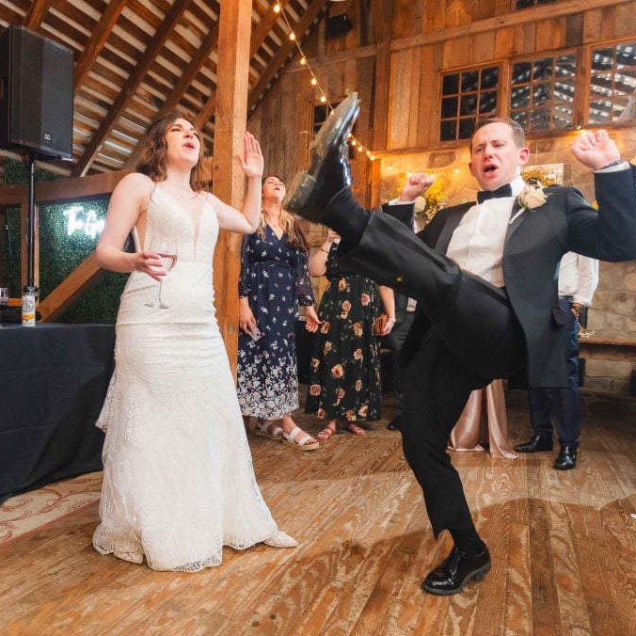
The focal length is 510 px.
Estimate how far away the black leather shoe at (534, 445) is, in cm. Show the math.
Edge pixels: (515, 447), (553, 443)
True size across the line of sight ≈ 26.5 cm
Size in the image = √((553 − 515)² + (447 − 443)²) = 38 px
Depth = focal length × true size ÷ size in the image = 510 × 26.5 ÷ 38 = 355.7 cm
